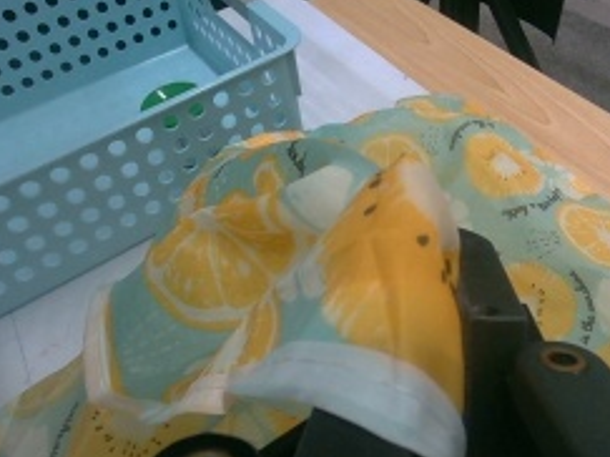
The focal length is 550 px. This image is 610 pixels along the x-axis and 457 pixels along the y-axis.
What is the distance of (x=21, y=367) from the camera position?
30.5 centimetres

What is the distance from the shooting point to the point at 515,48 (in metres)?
1.323

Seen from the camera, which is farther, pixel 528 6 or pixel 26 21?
pixel 528 6

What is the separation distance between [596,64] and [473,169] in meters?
1.376

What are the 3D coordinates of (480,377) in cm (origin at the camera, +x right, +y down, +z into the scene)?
(2.5, 2.1, 7.4)

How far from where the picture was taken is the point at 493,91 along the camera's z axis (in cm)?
41.2

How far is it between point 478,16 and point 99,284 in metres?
1.371

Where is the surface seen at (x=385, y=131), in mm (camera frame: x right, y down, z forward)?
(47, -56, 314)

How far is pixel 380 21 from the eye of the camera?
19.85 inches

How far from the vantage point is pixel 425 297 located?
78 mm

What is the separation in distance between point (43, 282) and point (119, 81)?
20.4 centimetres

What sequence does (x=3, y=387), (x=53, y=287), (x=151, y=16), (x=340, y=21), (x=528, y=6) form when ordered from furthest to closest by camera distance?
1. (x=528, y=6)
2. (x=340, y=21)
3. (x=151, y=16)
4. (x=53, y=287)
5. (x=3, y=387)

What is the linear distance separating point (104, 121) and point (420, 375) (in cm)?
41.2

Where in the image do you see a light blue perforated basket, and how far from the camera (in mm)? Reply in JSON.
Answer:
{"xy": [43, 179], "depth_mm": 284}

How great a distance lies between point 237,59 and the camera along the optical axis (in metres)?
0.409

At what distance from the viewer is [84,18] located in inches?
17.49

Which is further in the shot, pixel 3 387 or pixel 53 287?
pixel 53 287

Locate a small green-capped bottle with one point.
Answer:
(166, 96)

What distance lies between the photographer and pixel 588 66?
1.391 metres
